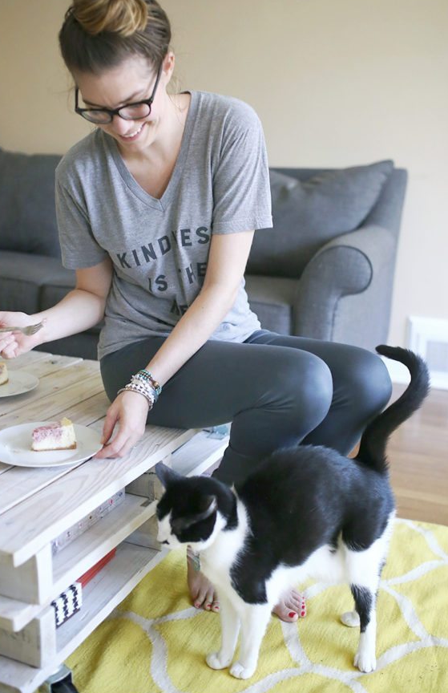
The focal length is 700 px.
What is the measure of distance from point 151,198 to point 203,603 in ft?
2.57

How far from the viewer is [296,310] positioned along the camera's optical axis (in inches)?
84.8

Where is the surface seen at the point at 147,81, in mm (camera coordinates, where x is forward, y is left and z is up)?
(1157, 127, 441)

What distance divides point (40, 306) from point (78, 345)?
0.74 ft

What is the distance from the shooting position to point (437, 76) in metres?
2.65

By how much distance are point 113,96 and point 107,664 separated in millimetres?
941

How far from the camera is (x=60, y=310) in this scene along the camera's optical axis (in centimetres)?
143

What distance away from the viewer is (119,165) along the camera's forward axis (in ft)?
4.41

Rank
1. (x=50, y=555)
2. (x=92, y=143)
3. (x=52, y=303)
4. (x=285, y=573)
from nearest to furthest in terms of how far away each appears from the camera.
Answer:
(x=50, y=555) → (x=285, y=573) → (x=92, y=143) → (x=52, y=303)

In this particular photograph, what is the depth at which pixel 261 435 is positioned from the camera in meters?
1.25

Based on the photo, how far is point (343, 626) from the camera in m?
1.31

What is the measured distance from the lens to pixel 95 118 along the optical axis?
3.82ft

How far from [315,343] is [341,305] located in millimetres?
752

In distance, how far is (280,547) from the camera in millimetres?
1106

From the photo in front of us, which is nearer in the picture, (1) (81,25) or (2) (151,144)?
(1) (81,25)

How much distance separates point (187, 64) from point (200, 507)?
98.3 inches

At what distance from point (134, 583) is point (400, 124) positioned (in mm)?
2175

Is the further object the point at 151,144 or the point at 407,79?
the point at 407,79

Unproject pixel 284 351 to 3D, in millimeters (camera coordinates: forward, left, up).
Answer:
(1253, -109, -9)

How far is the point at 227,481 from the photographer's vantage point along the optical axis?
1.29 meters

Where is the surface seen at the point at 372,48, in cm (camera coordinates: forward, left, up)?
(272, -58, 117)

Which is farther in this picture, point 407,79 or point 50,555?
point 407,79

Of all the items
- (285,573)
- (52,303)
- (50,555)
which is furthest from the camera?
(52,303)
